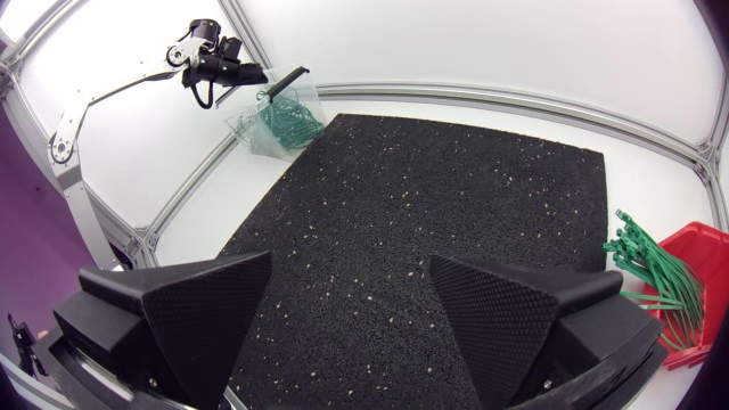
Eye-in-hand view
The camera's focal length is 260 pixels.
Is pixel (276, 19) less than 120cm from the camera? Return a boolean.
true
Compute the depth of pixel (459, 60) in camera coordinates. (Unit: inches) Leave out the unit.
18.7
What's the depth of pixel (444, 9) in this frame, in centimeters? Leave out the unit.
39.7
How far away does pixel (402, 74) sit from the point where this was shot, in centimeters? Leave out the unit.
59.1
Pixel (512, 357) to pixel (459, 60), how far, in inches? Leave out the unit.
22.4
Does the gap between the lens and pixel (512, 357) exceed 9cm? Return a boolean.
false
